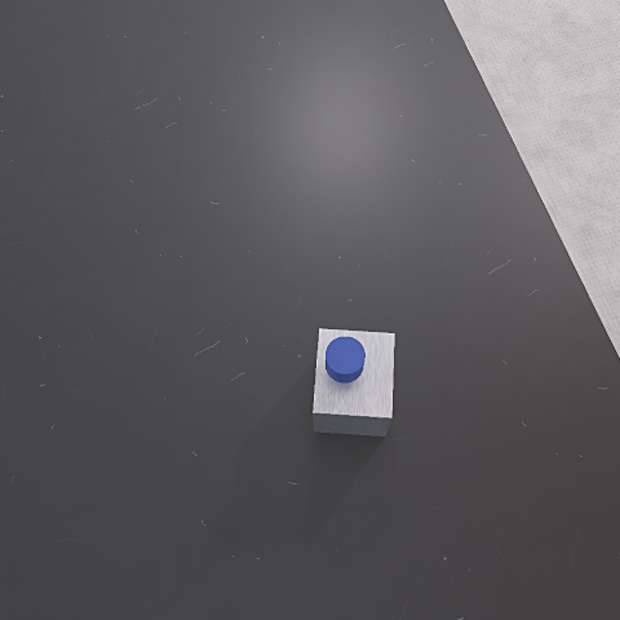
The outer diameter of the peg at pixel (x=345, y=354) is 3 cm.
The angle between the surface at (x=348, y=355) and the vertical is 90 deg.
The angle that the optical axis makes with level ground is 67 deg.
